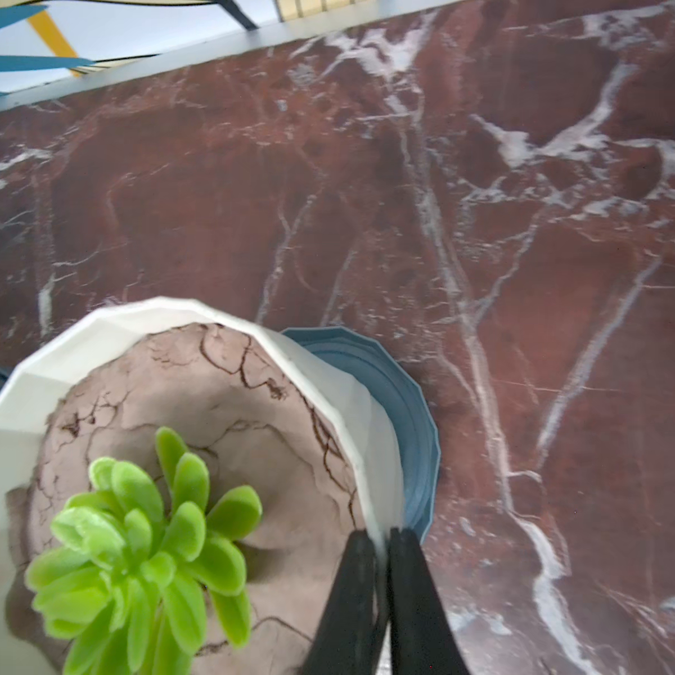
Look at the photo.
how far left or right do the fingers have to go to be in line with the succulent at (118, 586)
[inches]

Approximately 2.6 in left.

